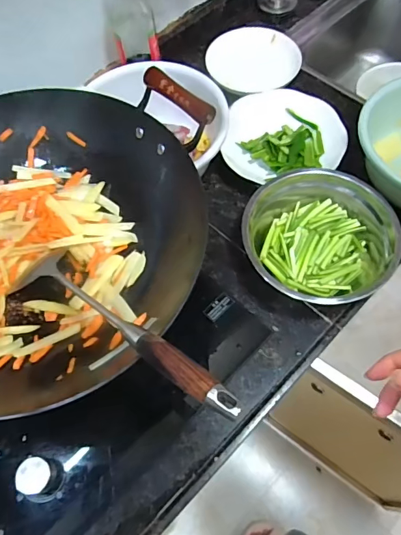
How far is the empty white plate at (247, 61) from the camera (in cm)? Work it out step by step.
Opposite edges: (204, 61), (302, 61)
Physical span ≈ 18.5 cm
Apparent span = 302 - 204 = 98 px
Focal length ≈ 430 px
Depth = focal length · physical span / apparent span = 430 · 18.5 / 98 = 81.2 cm
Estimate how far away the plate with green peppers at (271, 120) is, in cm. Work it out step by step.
Opposite edges: (221, 147), (347, 147)
Physical span ≈ 21.4 cm
Apparent span = 347 - 221 = 126 px
Depth = focal length · physical span / apparent span = 430 · 21.4 / 126 = 73.0 cm
